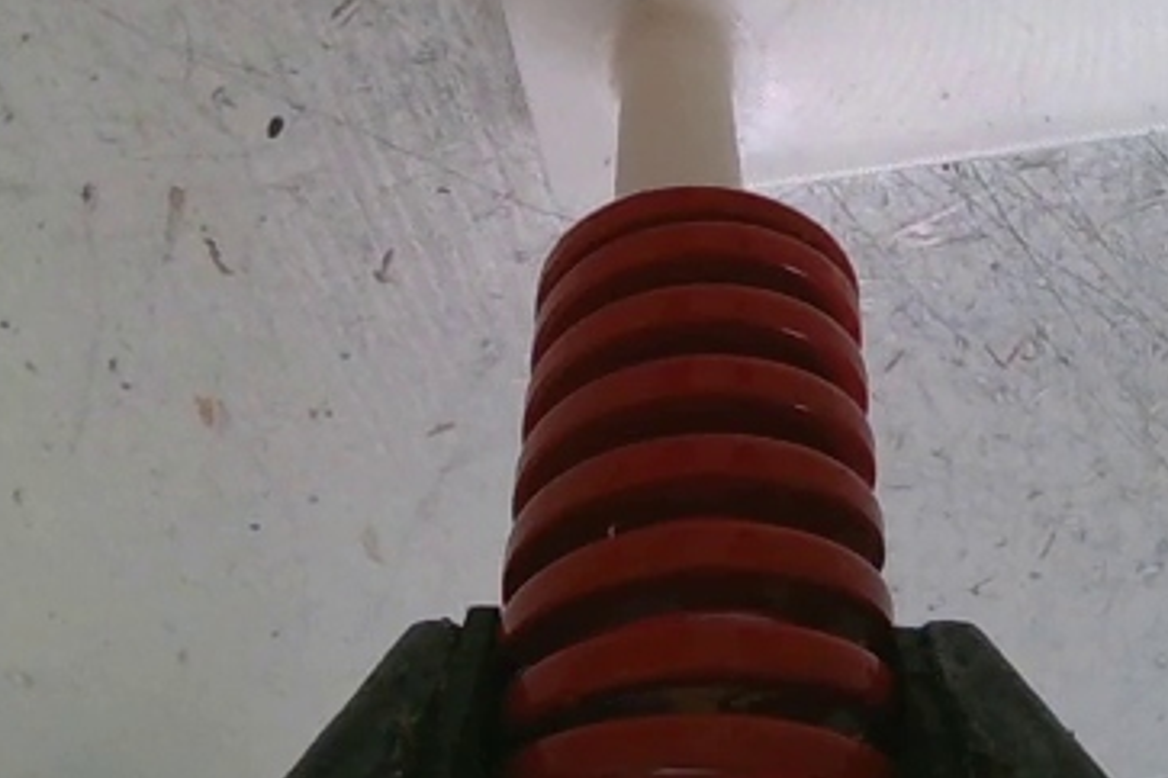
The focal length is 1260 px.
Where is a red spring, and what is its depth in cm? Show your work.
Position in the image: (690, 583)
Edge pixels: (510, 542), (884, 589)
Span in the image = √((884 - 510)² + (589 - 542)²) = 377 px
Physical span ≈ 2.8 cm
Depth = focal length · physical span / span in the image = 1260 · 2.8 / 377 = 9.4 cm
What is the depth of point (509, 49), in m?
0.17
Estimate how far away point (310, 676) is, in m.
0.25
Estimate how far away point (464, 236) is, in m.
0.19
